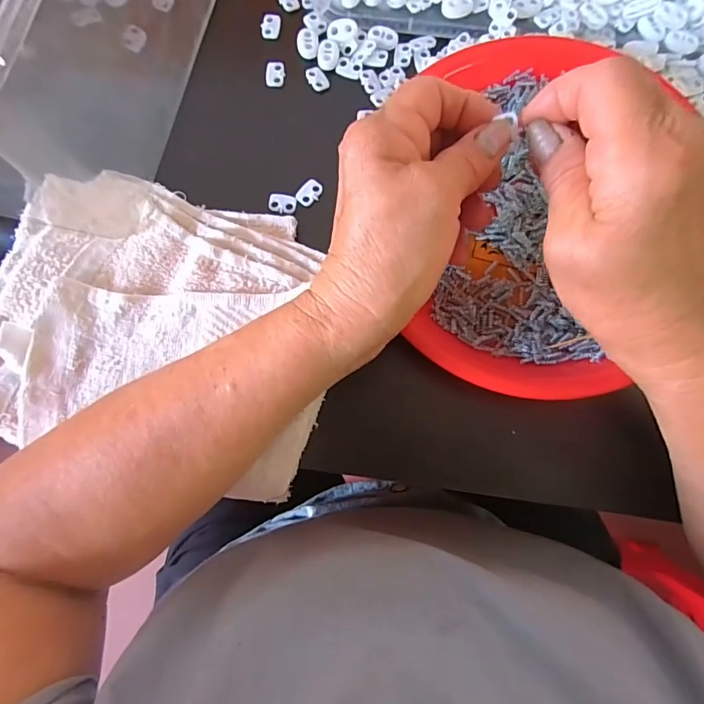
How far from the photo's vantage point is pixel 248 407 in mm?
204

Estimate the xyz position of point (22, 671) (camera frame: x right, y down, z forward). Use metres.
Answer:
(-0.134, 0.130, 0.178)

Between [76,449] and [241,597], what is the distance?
0.365 feet

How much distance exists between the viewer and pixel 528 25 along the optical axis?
1.074ft

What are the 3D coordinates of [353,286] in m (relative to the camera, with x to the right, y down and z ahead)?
(0.001, -0.028, 0.193)

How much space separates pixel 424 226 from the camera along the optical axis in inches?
7.22

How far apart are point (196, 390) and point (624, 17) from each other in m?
0.385

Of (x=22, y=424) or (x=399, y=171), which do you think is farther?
(x=22, y=424)

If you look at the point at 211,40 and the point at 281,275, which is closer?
the point at 281,275

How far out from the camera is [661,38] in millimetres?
316

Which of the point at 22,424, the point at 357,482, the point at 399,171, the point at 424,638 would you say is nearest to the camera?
the point at 399,171

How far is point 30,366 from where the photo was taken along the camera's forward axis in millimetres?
260

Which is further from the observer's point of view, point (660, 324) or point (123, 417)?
point (123, 417)

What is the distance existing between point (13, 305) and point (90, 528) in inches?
6.07

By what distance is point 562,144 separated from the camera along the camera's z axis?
0.202m

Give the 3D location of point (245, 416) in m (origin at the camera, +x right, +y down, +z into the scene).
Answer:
(-0.049, 0.030, 0.206)

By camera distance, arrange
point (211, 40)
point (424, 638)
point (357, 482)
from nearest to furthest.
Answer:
1. point (424, 638)
2. point (211, 40)
3. point (357, 482)

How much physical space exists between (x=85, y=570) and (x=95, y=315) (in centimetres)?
14.3

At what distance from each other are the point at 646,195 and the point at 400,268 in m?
0.091

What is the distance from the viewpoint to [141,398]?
0.211 m

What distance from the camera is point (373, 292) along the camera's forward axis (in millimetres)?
192

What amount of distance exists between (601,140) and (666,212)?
36 mm

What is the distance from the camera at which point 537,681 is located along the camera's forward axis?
0.624 ft
